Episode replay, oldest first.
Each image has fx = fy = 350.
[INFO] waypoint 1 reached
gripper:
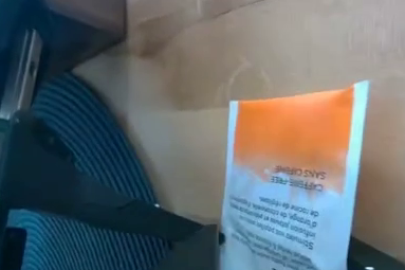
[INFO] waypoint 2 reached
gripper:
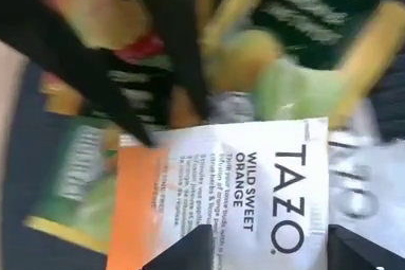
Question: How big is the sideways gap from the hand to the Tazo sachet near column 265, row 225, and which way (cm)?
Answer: Close to 0.3 centimetres to the left.

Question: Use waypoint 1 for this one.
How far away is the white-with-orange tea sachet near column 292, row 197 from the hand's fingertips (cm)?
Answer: The fingertips are 1.6 centimetres from the white-with-orange tea sachet near column 292, row 197.

